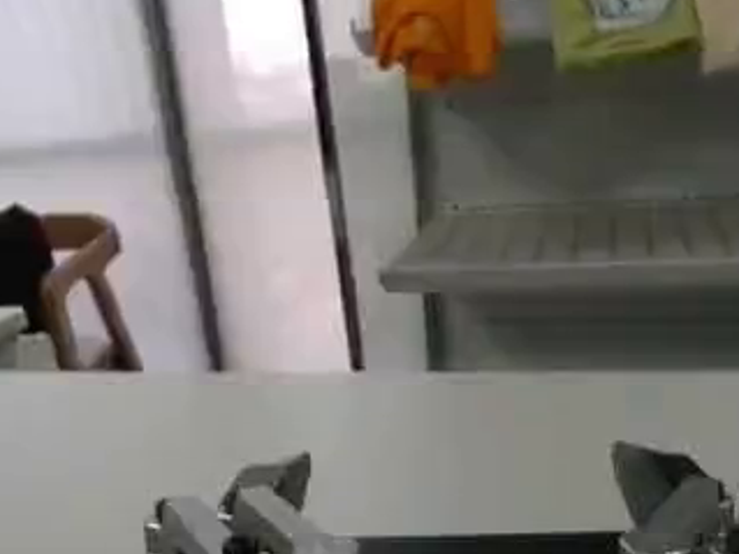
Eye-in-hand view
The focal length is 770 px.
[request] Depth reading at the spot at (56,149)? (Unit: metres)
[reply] 2.14 m.
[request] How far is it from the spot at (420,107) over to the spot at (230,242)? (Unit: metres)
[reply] 0.72 m.
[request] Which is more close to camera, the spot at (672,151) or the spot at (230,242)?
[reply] The spot at (672,151).
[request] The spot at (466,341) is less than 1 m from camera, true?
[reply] No.
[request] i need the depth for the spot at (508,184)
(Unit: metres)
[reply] 1.50 m.
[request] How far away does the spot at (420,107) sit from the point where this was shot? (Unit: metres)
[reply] 1.51 m.
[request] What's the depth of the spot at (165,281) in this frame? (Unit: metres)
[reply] 2.14 m.
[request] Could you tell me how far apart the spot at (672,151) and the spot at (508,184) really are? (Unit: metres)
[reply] 0.32 m.
